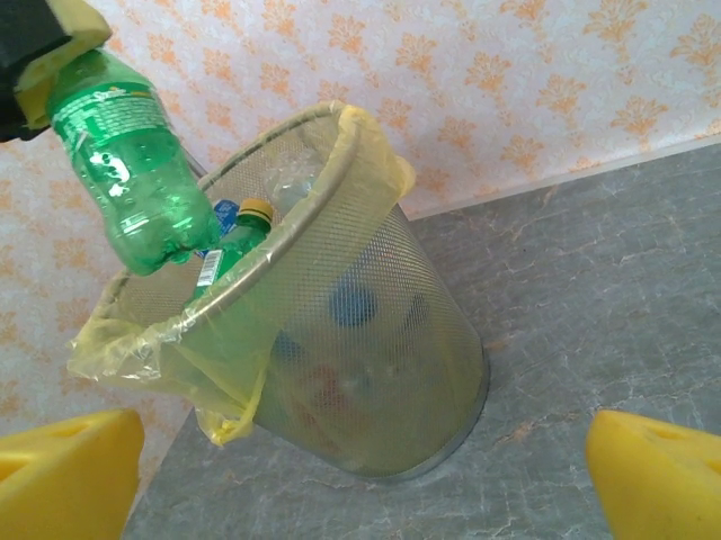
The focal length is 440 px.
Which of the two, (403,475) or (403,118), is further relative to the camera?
(403,118)

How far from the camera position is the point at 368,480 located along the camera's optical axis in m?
0.44

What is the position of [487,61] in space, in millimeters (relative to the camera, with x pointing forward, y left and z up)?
(539, -151, 253)

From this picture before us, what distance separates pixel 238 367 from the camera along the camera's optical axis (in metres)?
0.27

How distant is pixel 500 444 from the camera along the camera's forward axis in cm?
39.3

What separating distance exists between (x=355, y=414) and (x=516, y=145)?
447mm

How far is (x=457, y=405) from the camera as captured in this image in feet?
1.30

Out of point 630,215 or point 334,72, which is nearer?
point 630,215

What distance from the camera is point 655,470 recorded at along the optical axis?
7.4cm

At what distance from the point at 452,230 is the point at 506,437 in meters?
0.33

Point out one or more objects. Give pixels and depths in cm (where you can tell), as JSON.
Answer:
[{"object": "mesh bin", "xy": [383, 338]}, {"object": "yellow cap", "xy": [258, 208], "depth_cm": 38.6}]

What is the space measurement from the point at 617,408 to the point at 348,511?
0.27 m

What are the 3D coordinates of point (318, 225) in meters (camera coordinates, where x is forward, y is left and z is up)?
(0.258, 0.027, 0.024)

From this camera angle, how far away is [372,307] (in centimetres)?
31.1

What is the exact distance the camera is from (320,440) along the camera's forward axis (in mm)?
364

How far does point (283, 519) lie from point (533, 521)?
0.27 metres

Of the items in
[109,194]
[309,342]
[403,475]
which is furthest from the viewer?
[403,475]

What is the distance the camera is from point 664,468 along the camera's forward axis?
0.07 m
